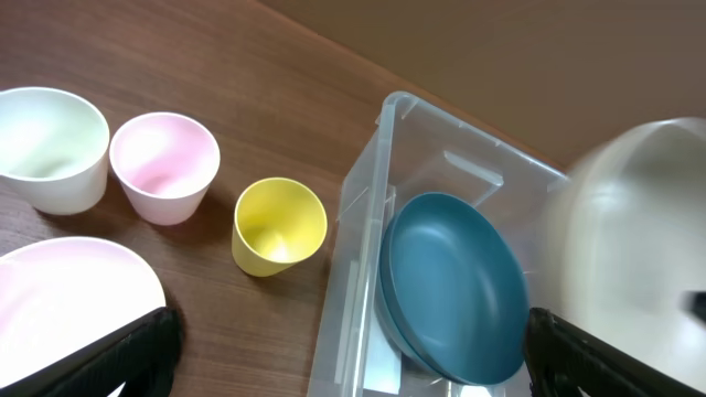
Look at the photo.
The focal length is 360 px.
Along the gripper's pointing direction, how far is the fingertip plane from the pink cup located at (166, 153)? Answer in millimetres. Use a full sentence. Projected onto the approach axis, the distance from the fingertips to the pink cup located at (166, 153) comes to 236 mm.
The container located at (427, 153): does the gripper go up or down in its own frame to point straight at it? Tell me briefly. Shift down.
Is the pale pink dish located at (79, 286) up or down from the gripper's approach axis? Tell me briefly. Go down.
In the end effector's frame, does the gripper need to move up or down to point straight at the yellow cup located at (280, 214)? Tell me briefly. It's down in the gripper's frame.
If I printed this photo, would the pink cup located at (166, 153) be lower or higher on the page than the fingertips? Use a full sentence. In the photo, the pink cup located at (166, 153) appears higher than the fingertips.
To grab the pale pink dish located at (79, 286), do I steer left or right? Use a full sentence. To line up with the pale pink dish located at (79, 286), the gripper must shift left.
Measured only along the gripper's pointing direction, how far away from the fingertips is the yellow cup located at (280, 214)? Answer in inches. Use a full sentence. Measured along the approach axis, the fingertips are short of the yellow cup located at (280, 214) by 9.2 in.
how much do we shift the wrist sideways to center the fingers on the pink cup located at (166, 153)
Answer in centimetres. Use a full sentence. The lateral move that lines the hand up with the pink cup located at (166, 153) is 17.0 cm left.
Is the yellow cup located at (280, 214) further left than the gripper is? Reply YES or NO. YES
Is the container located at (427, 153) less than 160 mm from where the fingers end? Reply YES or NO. NO
